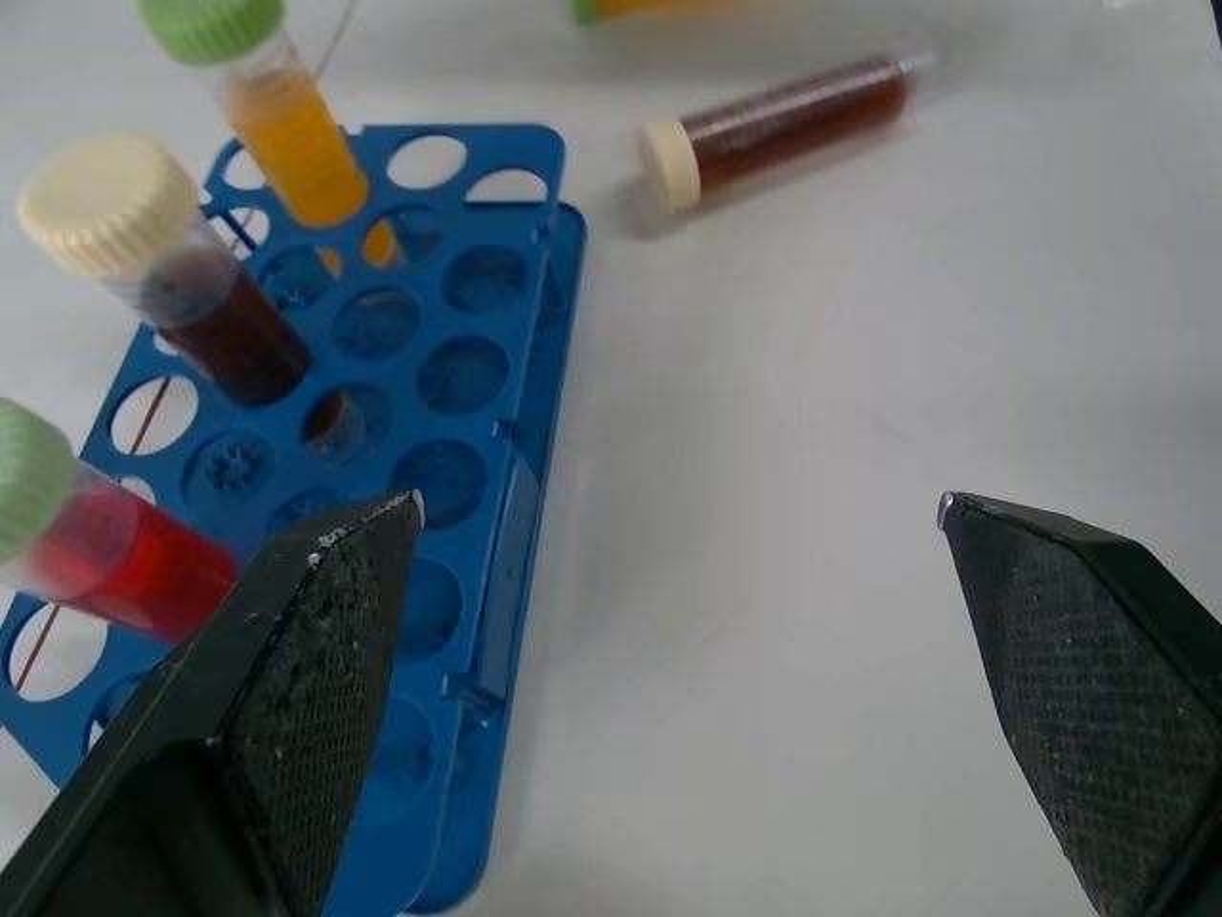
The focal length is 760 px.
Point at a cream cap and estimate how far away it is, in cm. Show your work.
Location: (111, 201)
Edge pixels: (56, 257), (164, 149)
Size in pixels = √((164 − 56)² + (257 − 149)²) = 153 px
Real size ≈ 3.2 cm
Distance = focal length × real size / size in pixels = 760 × 3.2 / 153 = 15.9 cm
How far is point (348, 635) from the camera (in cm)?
7.5
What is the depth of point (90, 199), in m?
0.16
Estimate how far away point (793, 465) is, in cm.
23.9
